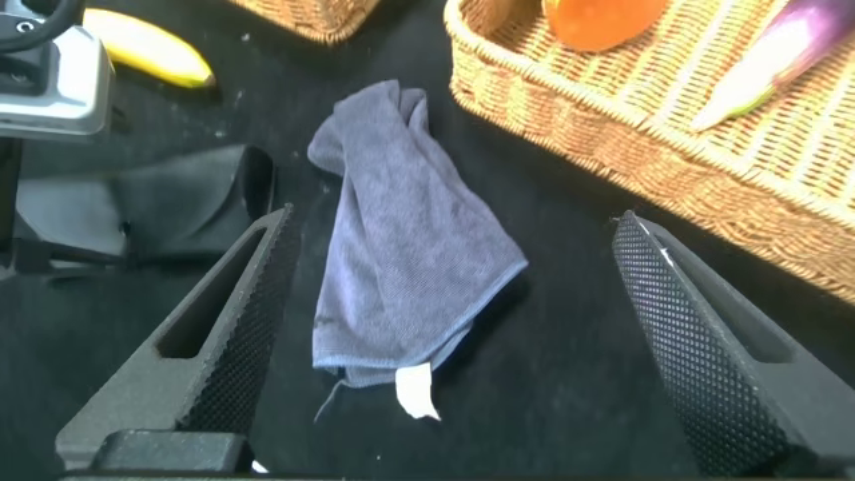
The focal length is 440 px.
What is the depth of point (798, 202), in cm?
20.3
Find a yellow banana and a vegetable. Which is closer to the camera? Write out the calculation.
Yellow banana: at (143, 47), depth ≈ 33.1 cm
Vegetable: at (811, 26), depth ≈ 25.2 cm
Comparison: 25.2 < 33.1
Answer: vegetable
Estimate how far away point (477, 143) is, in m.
0.305
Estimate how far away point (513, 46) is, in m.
0.320
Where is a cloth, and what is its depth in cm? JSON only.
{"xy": [422, 259], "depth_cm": 25.8}
